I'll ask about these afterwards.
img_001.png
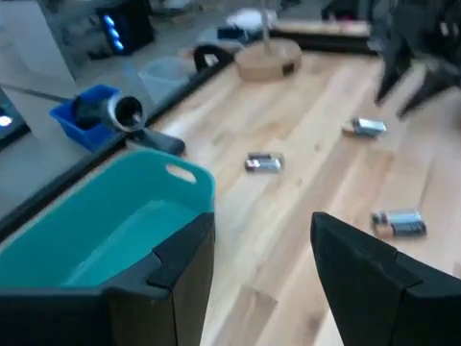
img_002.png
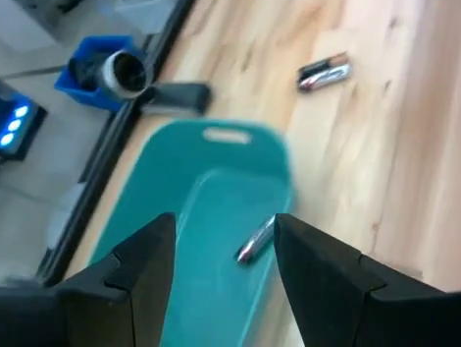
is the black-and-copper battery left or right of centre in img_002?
Right.
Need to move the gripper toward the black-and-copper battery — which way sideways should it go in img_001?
Right.
